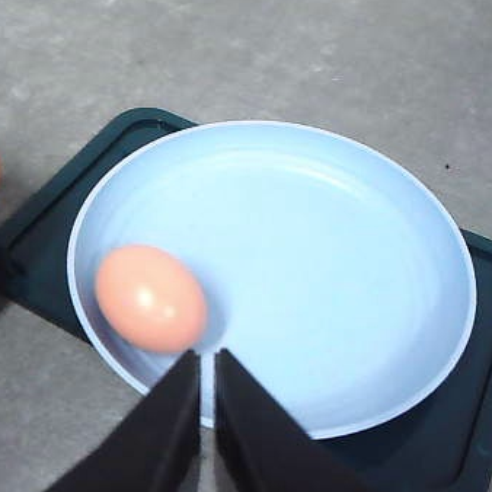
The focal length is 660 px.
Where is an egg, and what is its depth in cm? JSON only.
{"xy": [152, 299], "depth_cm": 28.9}
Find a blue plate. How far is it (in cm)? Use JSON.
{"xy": [332, 267], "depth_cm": 34.9}
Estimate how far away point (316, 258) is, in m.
0.353
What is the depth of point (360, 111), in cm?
45.4
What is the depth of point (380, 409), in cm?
28.0
